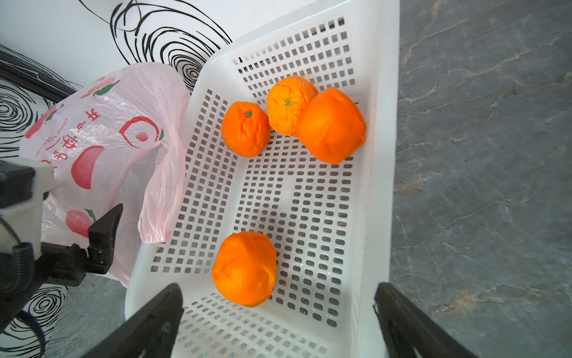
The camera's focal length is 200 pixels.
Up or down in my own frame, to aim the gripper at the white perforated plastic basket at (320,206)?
Down
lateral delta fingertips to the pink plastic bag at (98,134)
Left: 10.2 inches
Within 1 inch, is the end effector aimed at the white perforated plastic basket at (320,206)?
No
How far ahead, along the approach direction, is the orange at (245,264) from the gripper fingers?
3.3 inches
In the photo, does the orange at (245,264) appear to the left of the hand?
Yes
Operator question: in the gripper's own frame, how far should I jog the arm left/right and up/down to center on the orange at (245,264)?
Left: 1.5 inches; down: 3.1 inches
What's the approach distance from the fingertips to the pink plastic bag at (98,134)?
8.4 inches
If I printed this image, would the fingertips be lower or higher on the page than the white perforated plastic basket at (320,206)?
Lower
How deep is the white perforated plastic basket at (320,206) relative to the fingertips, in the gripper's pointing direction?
6.0 inches
